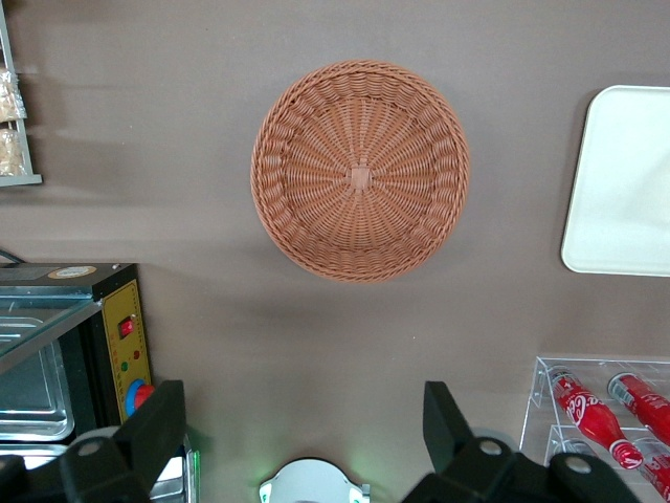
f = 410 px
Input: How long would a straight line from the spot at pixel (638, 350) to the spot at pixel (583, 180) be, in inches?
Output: 11.8 inches
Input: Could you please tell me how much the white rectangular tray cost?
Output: I'm sorry, but the photo can't tell me how much the tray cost.
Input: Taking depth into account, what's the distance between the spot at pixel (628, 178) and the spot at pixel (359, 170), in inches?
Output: 15.3 inches
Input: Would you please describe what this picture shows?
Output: The picture looks down on a grey surface with a round woven object, a white rectangular tray, red bottles in a clear holder, a black and yellow appliance with a glass front, and dark gripper parts along the bottom edge.
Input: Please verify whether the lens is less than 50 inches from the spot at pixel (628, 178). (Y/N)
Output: Y
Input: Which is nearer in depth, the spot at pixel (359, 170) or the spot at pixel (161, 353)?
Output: The spot at pixel (359, 170)
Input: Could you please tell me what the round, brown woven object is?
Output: It is a wicker basket.
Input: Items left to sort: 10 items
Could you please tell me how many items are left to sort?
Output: There are 10 items left to sort.
